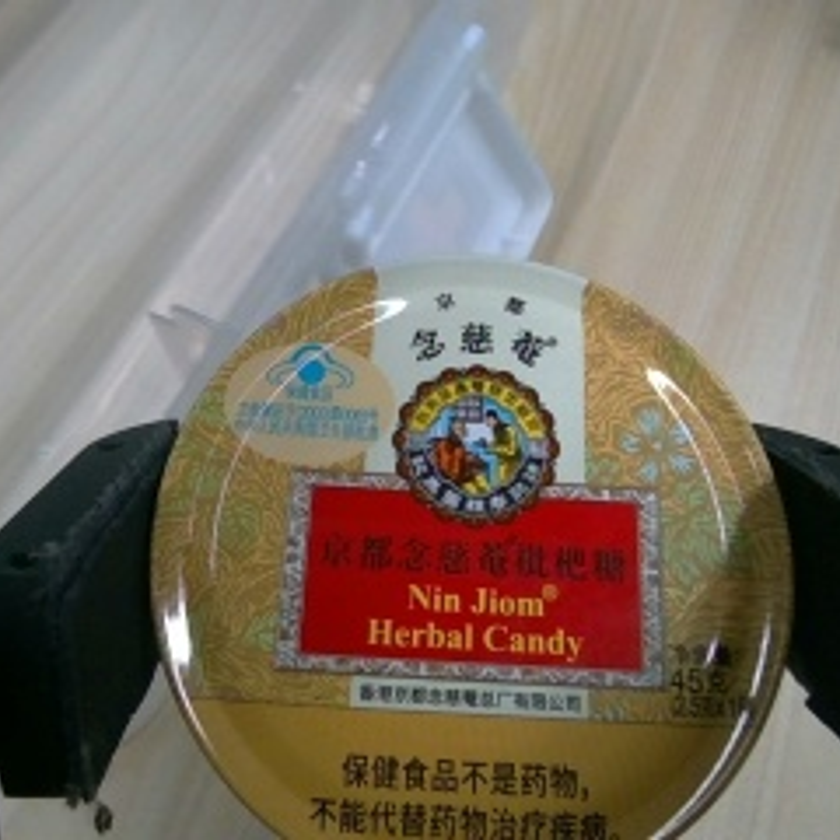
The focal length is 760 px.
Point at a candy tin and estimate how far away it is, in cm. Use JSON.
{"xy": [474, 547], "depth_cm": 7.7}
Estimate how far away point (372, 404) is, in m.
0.081
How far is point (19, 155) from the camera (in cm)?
27.3
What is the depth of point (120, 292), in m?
0.253
